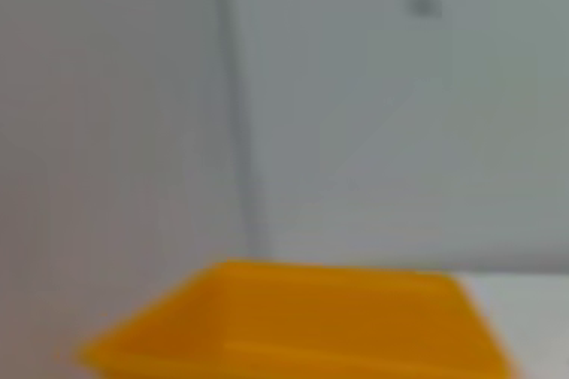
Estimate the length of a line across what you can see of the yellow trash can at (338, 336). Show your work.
Physical span ~ 23.5 cm
Endpoints: (103, 336), (490, 336)
Span in pixels = 490 - 103 = 387 px
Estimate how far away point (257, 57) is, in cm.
91.8
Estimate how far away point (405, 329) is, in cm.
58.7
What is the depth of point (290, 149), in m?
0.93
